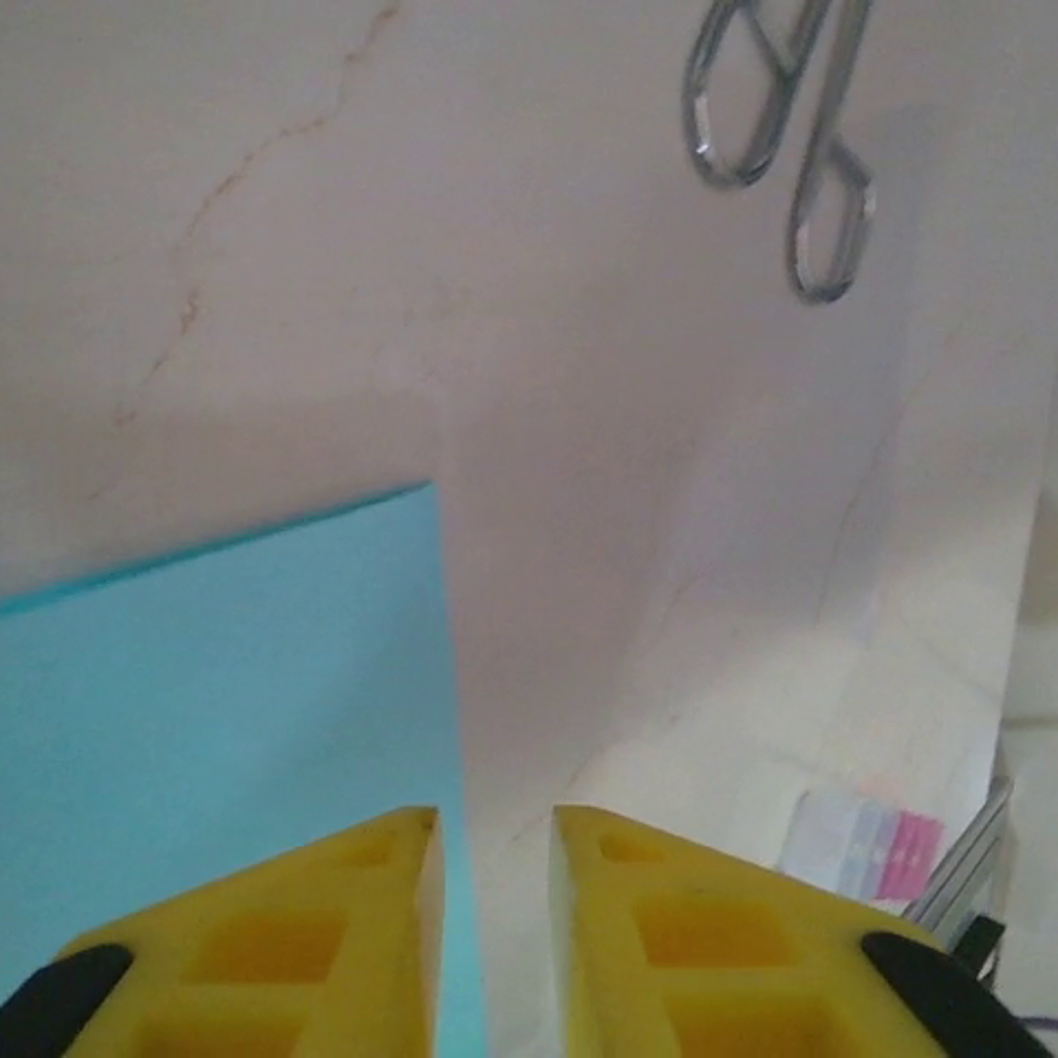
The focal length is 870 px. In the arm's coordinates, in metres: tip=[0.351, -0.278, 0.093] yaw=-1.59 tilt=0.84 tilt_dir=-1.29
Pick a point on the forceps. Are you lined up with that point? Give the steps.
Forceps: at (781, 104)
Going straight down, the gripper lands at: (175, 679)
Offset right in the image ≈ 0.185 m
Offset up in the image ≈ 0.115 m
Image right, in the arm's axes = (cos(yaw), sin(yaw)) = (cos(-1.59), sin(-1.59)) = (-0.019, -1.000)
Image up, in the arm's axes = (-sin(yaw), cos(yaw)) = (1.000, -0.019)
Move = offset right · image right + offset up · image up = 0.185 · (-0.019, -1.000) + 0.115 · (1.000, -0.019) = (0.111, -0.187) m
Goal = tip + move = (0.351, -0.278) + (0.111, -0.187) = (0.462, -0.465) m
Length of the move = √(0.111² + (-0.187)²) = 0.217 m
Lined up (within 0.02 m)? 0.217 ≥ 0.02, so no
